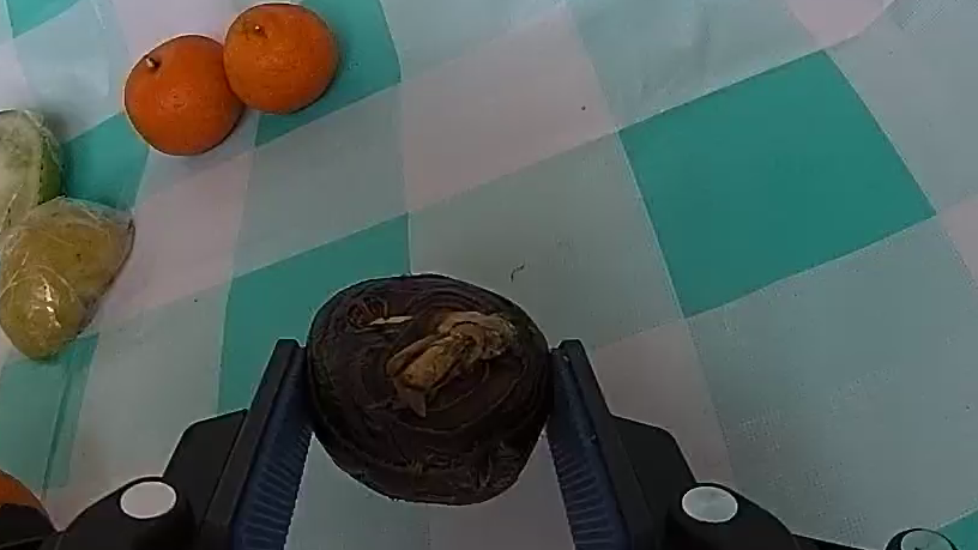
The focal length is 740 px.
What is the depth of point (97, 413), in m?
0.197
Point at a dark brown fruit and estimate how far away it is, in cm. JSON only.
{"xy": [426, 368], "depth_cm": 10.9}
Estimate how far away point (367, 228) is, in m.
0.195
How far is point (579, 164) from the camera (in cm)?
17.6
